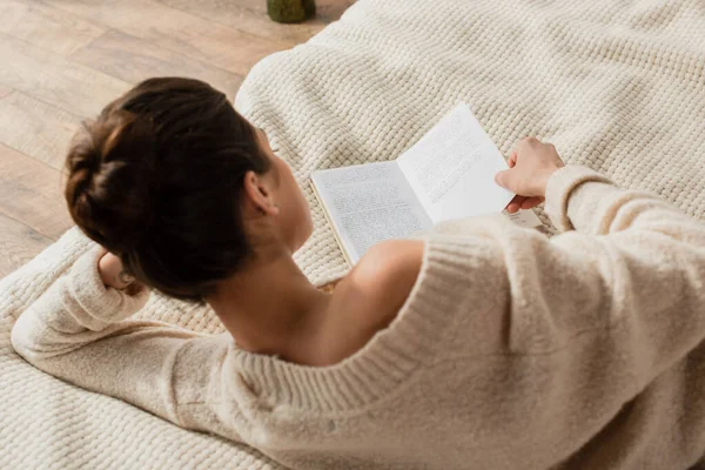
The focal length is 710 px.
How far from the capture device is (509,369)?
673 millimetres

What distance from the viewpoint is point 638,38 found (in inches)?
51.0

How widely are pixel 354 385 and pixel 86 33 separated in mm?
1621

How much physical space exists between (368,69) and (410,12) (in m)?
0.20

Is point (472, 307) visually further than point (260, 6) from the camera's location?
No

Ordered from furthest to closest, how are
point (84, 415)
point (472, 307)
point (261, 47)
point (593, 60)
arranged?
point (261, 47)
point (593, 60)
point (84, 415)
point (472, 307)

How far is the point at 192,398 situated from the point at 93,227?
0.95 feet

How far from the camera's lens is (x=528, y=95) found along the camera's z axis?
1249 millimetres

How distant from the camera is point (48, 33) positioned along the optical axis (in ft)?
6.35

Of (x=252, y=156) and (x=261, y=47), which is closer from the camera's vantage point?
(x=252, y=156)

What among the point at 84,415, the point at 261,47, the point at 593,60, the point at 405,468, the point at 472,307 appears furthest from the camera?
the point at 261,47

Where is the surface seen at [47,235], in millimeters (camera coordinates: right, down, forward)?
(-636, 1, 1475)

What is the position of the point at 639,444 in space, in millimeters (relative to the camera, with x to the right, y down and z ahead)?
(309, 226, 762)

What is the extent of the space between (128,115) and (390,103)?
66cm

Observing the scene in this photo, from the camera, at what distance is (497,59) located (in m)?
1.33

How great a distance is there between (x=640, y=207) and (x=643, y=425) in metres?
0.25

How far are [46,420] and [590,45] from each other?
1.10m

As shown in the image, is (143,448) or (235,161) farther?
(143,448)

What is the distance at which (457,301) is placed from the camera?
64cm

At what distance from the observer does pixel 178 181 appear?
0.64 meters

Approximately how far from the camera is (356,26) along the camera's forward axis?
55.7 inches

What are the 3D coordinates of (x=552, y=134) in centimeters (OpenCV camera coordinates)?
(34, -17, 120)

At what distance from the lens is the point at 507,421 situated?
0.67m
